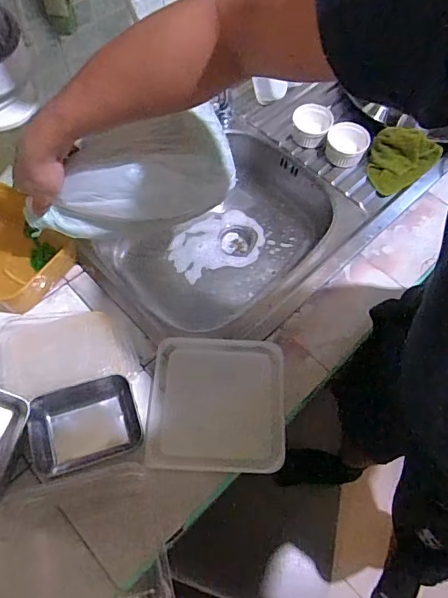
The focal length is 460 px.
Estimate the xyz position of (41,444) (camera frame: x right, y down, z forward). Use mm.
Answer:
(-237, 188, 602)

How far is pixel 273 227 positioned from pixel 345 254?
217 mm

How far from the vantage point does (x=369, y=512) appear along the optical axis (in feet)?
4.57

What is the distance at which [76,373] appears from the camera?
621 mm

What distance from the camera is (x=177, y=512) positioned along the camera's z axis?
0.60 m

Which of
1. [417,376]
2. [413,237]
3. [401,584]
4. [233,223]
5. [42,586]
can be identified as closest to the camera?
[42,586]

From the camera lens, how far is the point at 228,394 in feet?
2.22

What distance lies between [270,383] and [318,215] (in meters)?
0.39

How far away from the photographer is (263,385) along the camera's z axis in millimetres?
682

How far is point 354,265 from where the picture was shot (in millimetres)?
786

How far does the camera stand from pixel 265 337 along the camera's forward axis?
717 mm

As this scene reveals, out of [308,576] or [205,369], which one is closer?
[205,369]

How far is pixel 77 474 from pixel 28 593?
0.471ft

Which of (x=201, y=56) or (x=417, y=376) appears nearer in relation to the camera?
(x=201, y=56)

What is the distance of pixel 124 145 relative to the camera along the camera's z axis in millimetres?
595

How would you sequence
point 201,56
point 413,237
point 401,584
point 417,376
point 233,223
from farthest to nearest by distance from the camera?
point 401,584 > point 233,223 > point 413,237 > point 417,376 > point 201,56

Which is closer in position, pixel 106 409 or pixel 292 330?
pixel 106 409

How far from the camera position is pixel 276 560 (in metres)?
1.33

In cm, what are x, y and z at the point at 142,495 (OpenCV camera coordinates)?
(-10.6, 25.5, 60.2)

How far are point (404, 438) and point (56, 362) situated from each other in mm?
545

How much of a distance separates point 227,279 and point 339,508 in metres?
0.89

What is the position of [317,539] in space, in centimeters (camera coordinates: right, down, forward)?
(27.4, 70.6, 136.3)

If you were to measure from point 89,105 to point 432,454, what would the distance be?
684 mm
